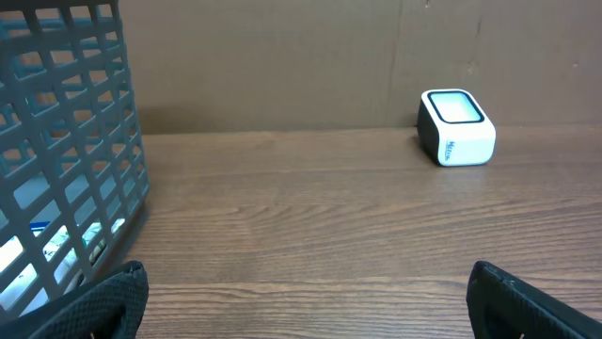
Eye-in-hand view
Verify: the spot at 509,179 has smaller depth from the camera than the spot at 46,189. Answer yes or no.
no

In terms of distance to the camera, which is greater: the spot at 98,203 or the spot at 559,165?
It would be the spot at 559,165.

Tell me how far into the scene the spot at 435,39 sits, measured from the camera.
Looks like 0.547 m.

What's the camera's distance to the spot at 423,38?
Depth: 0.546 m.

Depth estimate for the spot at 254,45, please.
The depth is 0.560 m.

Find the distance between the spot at 435,39 and the spot at 98,203.
Best guess: 0.571 m.

